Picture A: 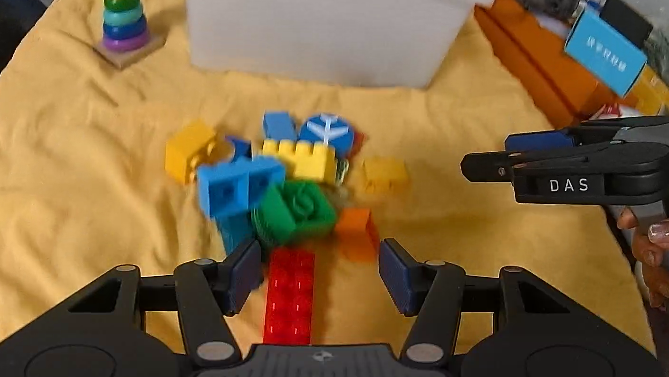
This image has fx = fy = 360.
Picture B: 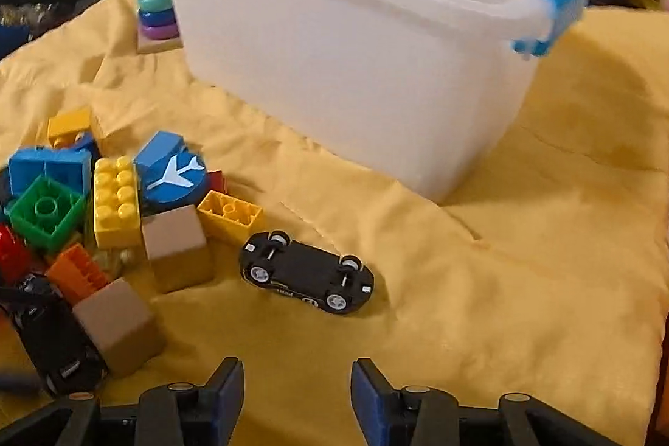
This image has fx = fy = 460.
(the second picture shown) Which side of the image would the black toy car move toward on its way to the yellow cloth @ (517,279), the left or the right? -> Right.
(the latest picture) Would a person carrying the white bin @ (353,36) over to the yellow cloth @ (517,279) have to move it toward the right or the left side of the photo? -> Right.
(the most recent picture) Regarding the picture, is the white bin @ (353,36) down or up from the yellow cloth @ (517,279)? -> Up.
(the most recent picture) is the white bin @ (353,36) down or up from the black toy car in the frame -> Up.
